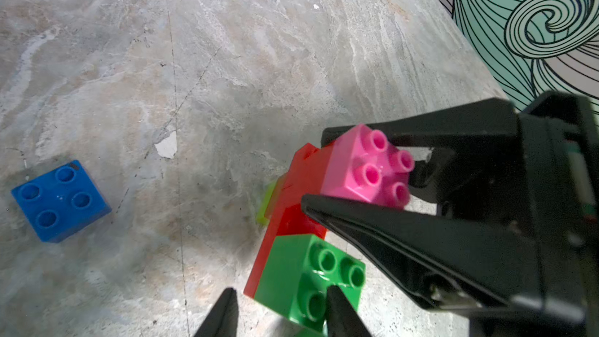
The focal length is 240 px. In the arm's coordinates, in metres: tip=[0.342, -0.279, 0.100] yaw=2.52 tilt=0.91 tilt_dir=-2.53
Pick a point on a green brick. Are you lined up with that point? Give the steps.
Green brick: at (306, 273)
Going straight down, the gripper lands at: (274, 291)
Offset right in the picture ≈ 0.009 m
Offset up in the picture ≈ 0.006 m
Picture right, in the arm's axes = (cos(yaw), sin(yaw)) = (cos(2.52), sin(2.52)) = (-0.813, 0.582)
Picture up, in the arm's axes = (-sin(yaw), cos(yaw)) = (-0.582, -0.813)
Move = offset right · picture right + offset up · picture up = 0.009 · (-0.813, 0.582) + 0.006 · (-0.582, -0.813) = (-0.011, 0.000) m
New position = tip + move = (0.342, -0.279) + (-0.011, 0.000) = (0.331, -0.279) m
Length of the move = √((-0.011)² + 0.000²) = 0.011 m
Lined up (within 0.02 m)? 0.011 < 0.02, so yes
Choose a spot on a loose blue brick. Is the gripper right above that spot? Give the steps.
Loose blue brick: at (59, 199)
Going straight down, the gripper lands at: (274, 291)
Offset right in the picture ≈ -0.104 m
Offset up in the picture ≈ 0.041 m
Picture right, in the arm's axes = (cos(yaw), sin(yaw)) = (cos(2.52), sin(2.52)) = (-0.813, 0.582)
Picture up, in the arm's axes = (-sin(yaw), cos(yaw)) = (-0.582, -0.813)
Move = offset right · picture right + offset up · picture up = -0.104 · (-0.813, 0.582) + 0.041 · (-0.582, -0.813) = (0.061, -0.094) m
New position = tip + move = (0.342, -0.279) + (0.061, -0.094) = (0.403, -0.373) m
Length of the move = √(0.061² + (-0.094)²) = 0.112 m
Lined up (within 0.02 m)? 0.112 ≥ 0.02, so no
